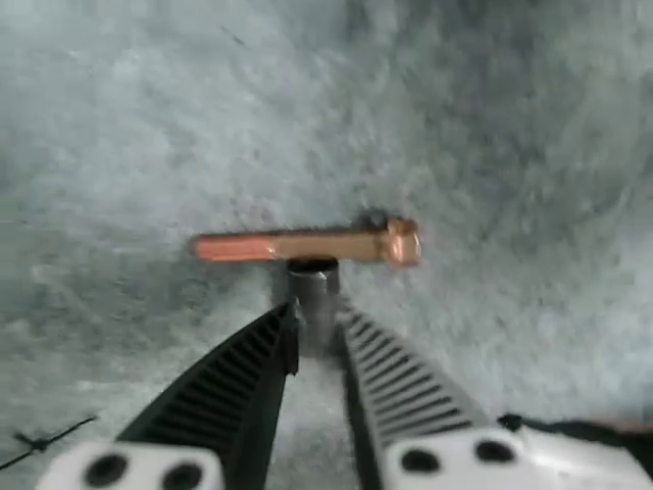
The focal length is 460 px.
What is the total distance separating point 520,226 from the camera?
15.5 centimetres

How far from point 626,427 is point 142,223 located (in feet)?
0.666

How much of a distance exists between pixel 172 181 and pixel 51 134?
0.135 feet

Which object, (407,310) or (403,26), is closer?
(403,26)

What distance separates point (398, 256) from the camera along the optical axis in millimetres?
145

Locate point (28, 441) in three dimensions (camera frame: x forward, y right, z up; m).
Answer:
(0.203, -0.132, -0.087)

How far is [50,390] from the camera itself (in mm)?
190

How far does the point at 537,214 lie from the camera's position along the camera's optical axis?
0.154 m

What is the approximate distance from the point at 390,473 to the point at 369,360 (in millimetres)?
34

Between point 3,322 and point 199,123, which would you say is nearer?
point 199,123

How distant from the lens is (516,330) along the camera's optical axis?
0.170 metres

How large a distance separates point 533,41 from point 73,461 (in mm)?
150

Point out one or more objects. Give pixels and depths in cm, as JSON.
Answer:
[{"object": "sleeve", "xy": [313, 291], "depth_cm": 13.6}, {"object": "bolt", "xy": [307, 246], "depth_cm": 15.3}]

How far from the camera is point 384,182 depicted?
0.498ft

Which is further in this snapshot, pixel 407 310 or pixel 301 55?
pixel 407 310

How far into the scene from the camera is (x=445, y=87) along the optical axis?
0.460 feet

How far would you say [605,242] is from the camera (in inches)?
6.14

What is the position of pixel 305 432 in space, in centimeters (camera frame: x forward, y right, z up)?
(19.4, -0.9, -7.9)
